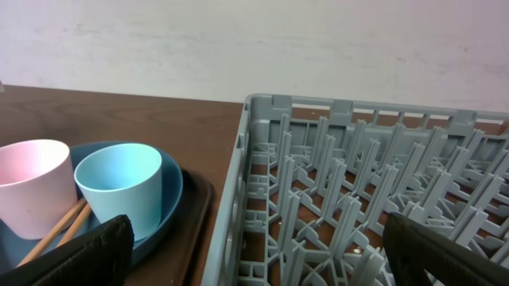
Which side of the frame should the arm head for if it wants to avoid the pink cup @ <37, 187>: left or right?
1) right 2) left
1
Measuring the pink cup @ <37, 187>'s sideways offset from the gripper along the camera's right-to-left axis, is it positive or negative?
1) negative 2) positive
2
